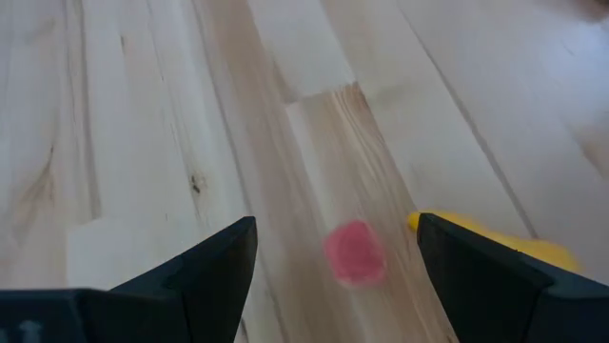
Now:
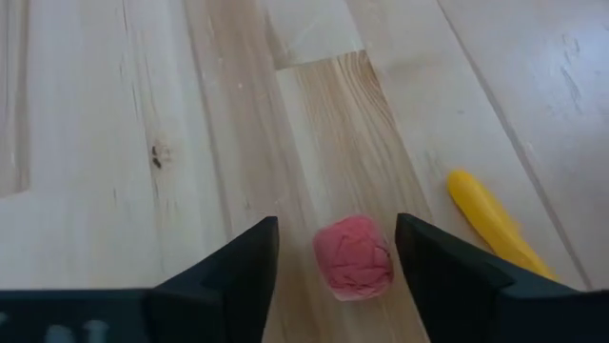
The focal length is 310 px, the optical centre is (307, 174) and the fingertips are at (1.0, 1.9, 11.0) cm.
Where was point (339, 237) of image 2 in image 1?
[342, 238]
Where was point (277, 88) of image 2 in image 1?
[286, 119]
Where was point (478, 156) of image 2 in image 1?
[456, 166]
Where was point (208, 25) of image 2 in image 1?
[226, 70]
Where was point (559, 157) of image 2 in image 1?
[527, 165]
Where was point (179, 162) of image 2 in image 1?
[213, 186]
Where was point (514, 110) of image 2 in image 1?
[485, 125]
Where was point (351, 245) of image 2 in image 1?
[352, 244]
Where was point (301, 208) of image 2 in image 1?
[312, 217]
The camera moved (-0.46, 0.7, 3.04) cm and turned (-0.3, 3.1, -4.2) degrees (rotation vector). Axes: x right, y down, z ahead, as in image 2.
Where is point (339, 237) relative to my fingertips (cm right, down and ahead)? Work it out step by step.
Match in image 1: (342, 238)
Lens distortion: small
Without the rotation = (342, 238) rotated by (0.3, -3.1, 4.2) degrees = (320, 238)
Shift in x = 320 − 339 = -19 px
Pixels from centre = 320 − 307 = 13 px
Depth = (focal length × move right − pixels from centre × move ahead) ÷ shift = (310 × (-0.46) − 13 × 3.04) ÷ (-19) = (-142.6 − 39.52) ÷ (-19) = -182.12 ÷ (-19) = 9.6 cm
Right of the camera = (x − centre x) × depth ÷ focal length = (339 − 307) × 9.6 ÷ 310 = 1.0 cm
Down from the camera = (y − centre y) × depth ÷ focal length = (237 − 174) × 9.6 ÷ 310 = 2.0 cm
From the fingertips = (right, down, depth) − fingertips = (1.0, 2.0, 9.6) − (1.0, 1.9, 11.0) = (0.0, 0.1, -1.4) cm
Between the fingers? yes
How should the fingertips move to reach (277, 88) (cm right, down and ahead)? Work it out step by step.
Match in image 1: (286, 119)
Lens distortion: small
Without the rotation = (286, 119) rotated by (0.3, -3.1, 4.2) degrees = (273, 115)
Shift in y = 115 − 88 = 27 px
Pixels from centre = 115 − 174 = -59 px
Depth = (focal length × move down − pixels from centre × move ahead) ÷ shift = (310 × 0.7 − (-59) × 3.04) ÷ 27 = (217 − (-179.36)) ÷ 27 = 396.36 ÷ 27 = 14.7 cm
Right of the camera = (x − centre x) × depth ÷ focal length = (277 − 307) × 14.7 ÷ 310 = -1.4 cm
Down from the camera = (y − centre y) × depth ÷ focal length = (88 − 174) × 14.7 ÷ 310 = -4.1 cm
From the fingertips = (right, down, depth) − fingertips = (-1.4, -4.1, 14.7) − (1.0, 1.9, 11.0) = (-2.4, -6.0, 3.7) cm
Between the fingers? no
